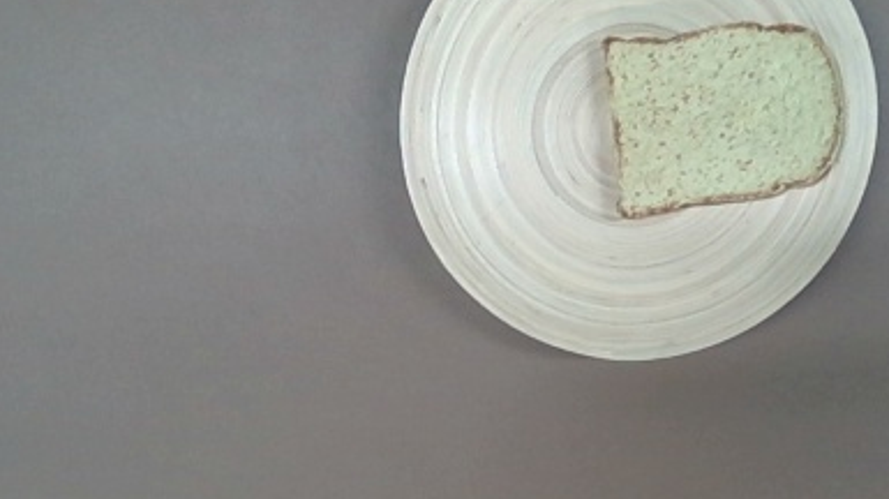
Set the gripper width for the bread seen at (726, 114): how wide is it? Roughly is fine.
142 millimetres

